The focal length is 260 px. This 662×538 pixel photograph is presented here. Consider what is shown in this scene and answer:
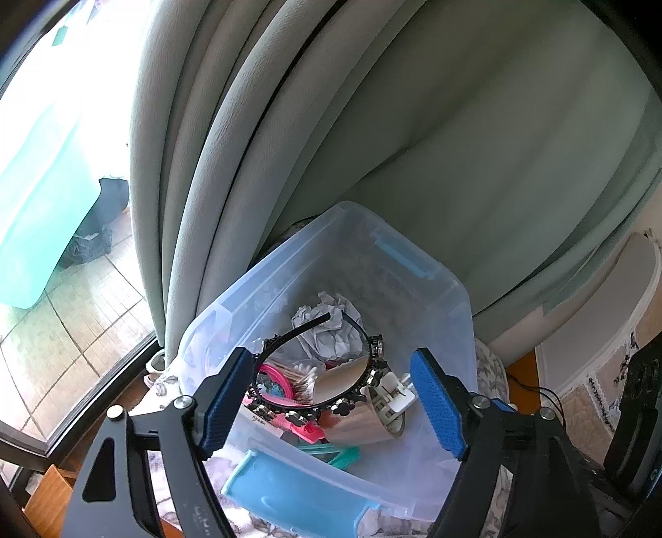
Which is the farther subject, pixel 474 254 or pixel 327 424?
pixel 474 254

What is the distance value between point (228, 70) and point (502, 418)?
0.958 ft

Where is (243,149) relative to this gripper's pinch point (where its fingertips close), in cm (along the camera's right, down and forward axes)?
(-7.7, -14.9, 6.6)

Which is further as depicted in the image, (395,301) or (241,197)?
(395,301)

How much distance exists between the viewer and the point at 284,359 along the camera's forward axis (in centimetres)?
30.4

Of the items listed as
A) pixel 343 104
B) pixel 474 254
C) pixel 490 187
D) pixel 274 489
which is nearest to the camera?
pixel 274 489

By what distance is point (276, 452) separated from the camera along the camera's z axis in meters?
0.103

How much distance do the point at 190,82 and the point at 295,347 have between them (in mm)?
334

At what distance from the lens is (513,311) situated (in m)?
0.506

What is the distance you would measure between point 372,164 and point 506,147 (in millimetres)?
254

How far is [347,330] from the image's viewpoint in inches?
12.03

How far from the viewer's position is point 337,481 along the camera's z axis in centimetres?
10.2

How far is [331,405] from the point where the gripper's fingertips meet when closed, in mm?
80

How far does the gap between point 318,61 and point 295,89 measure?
0.033m

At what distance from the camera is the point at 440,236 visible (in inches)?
18.82

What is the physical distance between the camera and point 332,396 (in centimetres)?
19.0

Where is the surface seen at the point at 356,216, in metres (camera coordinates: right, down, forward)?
(0.034, -0.084, 0.343)

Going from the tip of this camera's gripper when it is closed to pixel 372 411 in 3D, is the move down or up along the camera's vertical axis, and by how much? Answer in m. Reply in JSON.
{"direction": "down", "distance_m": 0.072}

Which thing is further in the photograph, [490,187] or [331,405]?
[490,187]

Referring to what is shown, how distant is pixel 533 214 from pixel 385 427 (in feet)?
1.514

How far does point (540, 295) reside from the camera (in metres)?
0.443

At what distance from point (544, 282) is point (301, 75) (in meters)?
0.583

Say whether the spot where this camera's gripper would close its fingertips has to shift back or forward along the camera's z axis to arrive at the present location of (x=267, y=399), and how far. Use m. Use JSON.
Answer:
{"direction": "forward", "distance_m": 0.062}

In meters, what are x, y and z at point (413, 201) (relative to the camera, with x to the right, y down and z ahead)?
(0.158, -0.146, 0.456)

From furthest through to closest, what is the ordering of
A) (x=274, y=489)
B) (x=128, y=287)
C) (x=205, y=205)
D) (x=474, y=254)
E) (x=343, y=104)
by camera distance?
(x=128, y=287) > (x=474, y=254) > (x=343, y=104) > (x=205, y=205) > (x=274, y=489)

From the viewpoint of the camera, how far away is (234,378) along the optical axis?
92 mm

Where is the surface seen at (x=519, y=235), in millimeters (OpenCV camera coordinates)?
(373, -85, 401)
